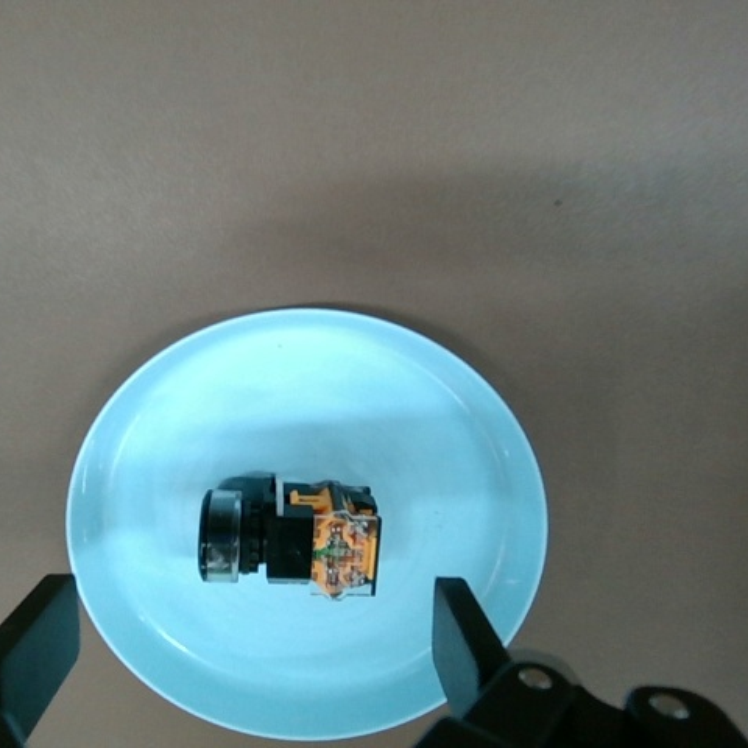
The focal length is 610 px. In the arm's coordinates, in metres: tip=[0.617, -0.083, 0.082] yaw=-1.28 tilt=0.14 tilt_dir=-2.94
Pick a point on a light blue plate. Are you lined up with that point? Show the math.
Light blue plate: pixel (293, 393)
Going straight down, the gripper lands at: (266, 517)
Error right in the picture ≈ 0.010 m
Error up in the picture ≈ 0.040 m
Picture right, in the arm's axes = (cos(yaw), sin(yaw)) = (cos(-1.28), sin(-1.28)) = (0.287, -0.958)
Picture up, in the arm's axes = (-sin(yaw), cos(yaw)) = (0.958, 0.287)
Move = error right · picture right + error up · picture up = 0.010 · (0.287, -0.958) + 0.040 · (0.958, 0.287) = (0.041, 0.002) m
Goal = tip + move = (0.617, -0.083) + (0.041, 0.002) = (0.658, -0.081) m
Distance to move = √(0.041² + 0.002²) = 0.041 m
Lined up (within 0.02 m)? 0.041 ≥ 0.02, so no
